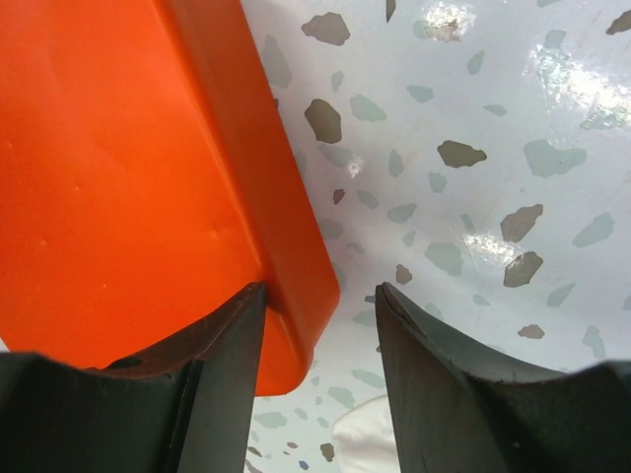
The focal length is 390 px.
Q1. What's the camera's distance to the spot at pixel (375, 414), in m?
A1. Approx. 0.241m.

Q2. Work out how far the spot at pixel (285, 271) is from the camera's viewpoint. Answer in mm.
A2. Approx. 158mm.

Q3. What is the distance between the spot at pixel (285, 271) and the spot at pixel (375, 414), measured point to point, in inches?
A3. Approx. 5.3in.

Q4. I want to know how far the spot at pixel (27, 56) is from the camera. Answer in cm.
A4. Approx. 14.2cm.

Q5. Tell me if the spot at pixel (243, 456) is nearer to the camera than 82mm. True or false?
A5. False.

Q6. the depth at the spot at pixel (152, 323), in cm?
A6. Approx. 17.6cm.

